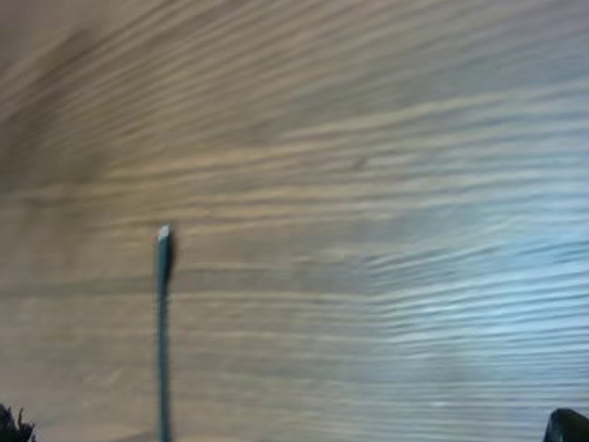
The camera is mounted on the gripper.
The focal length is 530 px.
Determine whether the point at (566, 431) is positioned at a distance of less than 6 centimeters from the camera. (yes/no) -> no
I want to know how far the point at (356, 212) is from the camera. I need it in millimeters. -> 265 millimeters
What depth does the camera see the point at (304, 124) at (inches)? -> 11.4 inches
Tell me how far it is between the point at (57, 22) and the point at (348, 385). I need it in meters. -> 0.355 meters
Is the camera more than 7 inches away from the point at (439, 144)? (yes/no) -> yes
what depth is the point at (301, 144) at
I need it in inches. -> 11.3 inches
